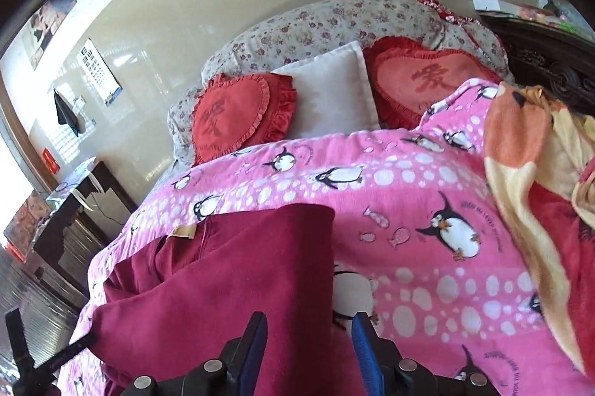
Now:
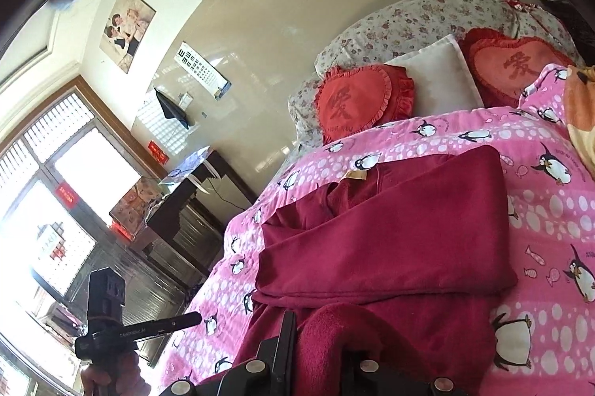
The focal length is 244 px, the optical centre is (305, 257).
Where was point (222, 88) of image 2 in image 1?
[113, 93]
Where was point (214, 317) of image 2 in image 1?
[80, 379]
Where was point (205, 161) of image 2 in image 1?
[90, 174]
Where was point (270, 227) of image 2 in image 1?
[110, 287]
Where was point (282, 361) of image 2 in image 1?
on the gripper
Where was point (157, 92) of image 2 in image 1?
[56, 93]
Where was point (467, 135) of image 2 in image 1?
[328, 176]
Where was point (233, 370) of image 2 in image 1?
on the gripper
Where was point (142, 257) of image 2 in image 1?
[35, 281]
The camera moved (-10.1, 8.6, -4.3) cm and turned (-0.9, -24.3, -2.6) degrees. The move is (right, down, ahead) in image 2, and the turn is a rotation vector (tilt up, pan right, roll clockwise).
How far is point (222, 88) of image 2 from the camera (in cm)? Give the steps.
Match in image 1: (113, 93)
Lens distortion: too large to triangulate
Estimated depth ≈ 127.3 cm
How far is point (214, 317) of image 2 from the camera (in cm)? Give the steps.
Match in image 1: (80, 379)
Lens distortion: too large to triangulate
Estimated depth ≈ 46.2 cm
